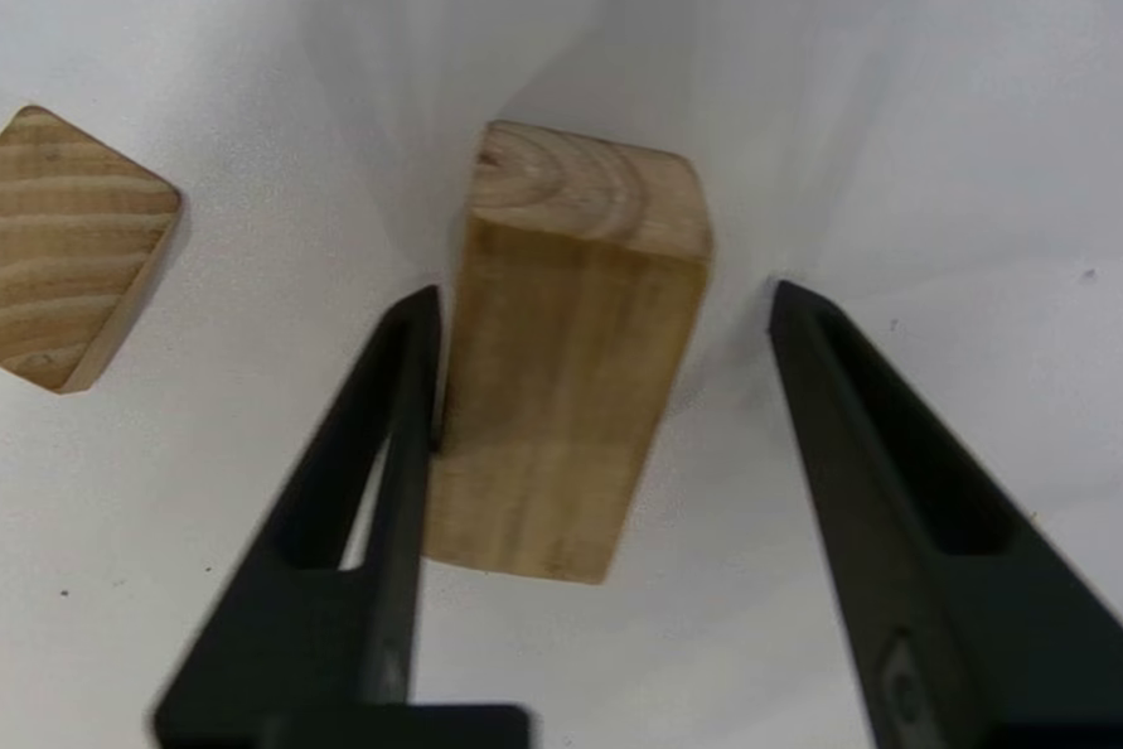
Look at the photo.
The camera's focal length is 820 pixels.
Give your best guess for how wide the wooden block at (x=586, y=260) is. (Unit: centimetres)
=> 3
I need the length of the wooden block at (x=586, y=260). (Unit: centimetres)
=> 7
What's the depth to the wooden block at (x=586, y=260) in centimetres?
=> 10
